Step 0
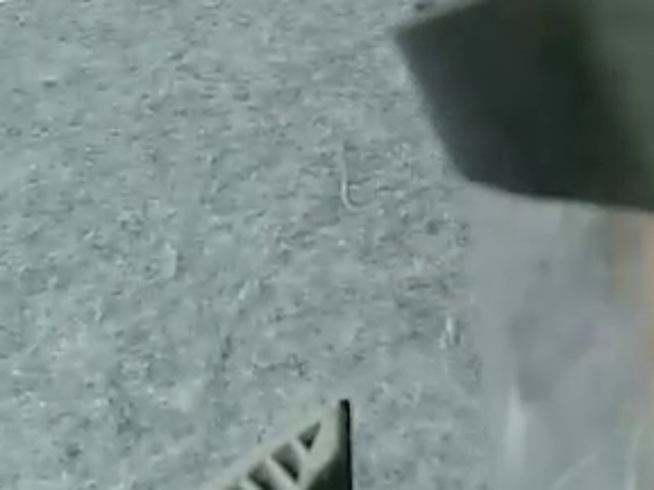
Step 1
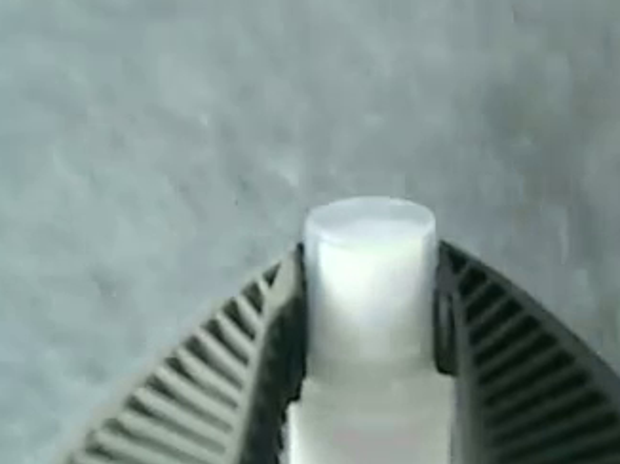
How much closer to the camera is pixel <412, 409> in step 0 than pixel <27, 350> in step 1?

6.0 centimeters

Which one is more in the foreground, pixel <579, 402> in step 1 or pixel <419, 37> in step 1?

pixel <579, 402> in step 1

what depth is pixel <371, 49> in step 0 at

35.9 centimeters

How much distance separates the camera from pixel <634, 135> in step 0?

6.8 centimeters

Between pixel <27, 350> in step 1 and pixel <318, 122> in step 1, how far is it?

12.9 centimeters

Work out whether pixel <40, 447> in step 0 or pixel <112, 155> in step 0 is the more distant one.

pixel <112, 155> in step 0

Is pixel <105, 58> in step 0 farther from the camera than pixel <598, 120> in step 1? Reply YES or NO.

YES

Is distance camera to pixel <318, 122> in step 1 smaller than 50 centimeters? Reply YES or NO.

YES

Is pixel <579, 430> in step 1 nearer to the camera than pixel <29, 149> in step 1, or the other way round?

pixel <579, 430> in step 1

